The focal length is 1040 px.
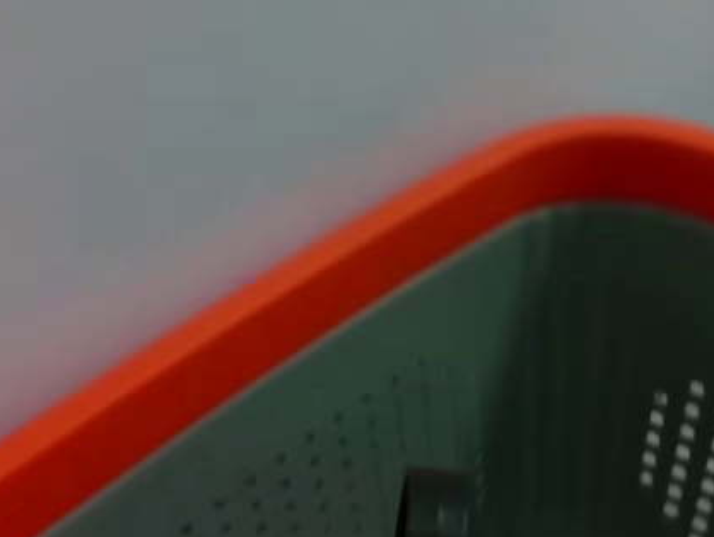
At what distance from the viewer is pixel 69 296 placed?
0.22 meters

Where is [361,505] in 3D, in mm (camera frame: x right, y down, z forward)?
(1, 69, 306)

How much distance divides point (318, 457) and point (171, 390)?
6.1 cm

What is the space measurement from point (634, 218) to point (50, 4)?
0.565 ft

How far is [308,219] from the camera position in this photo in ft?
0.85

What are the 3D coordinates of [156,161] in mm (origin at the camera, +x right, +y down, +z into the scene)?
(-43, -23, 221)

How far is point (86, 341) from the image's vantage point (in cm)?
23.1

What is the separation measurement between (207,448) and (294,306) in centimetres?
3.9

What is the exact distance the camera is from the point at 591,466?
356 mm

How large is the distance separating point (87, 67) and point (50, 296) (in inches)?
1.96

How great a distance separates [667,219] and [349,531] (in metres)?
0.13

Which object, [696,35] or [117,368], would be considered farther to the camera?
[696,35]

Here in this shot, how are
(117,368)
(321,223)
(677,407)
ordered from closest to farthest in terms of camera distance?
(117,368), (321,223), (677,407)

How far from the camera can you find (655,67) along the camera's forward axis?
338 millimetres

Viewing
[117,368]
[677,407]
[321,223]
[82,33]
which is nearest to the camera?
[82,33]

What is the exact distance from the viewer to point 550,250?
303 millimetres

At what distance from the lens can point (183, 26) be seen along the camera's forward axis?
0.692 ft

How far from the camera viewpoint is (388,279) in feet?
0.88

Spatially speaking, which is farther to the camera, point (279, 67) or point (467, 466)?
point (467, 466)

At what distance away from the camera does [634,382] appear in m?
0.33

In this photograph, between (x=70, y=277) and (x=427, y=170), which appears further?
(x=427, y=170)

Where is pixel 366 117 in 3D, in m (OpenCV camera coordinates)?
(0.002, -0.038, 0.258)

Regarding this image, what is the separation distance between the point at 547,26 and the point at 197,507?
16.0 centimetres
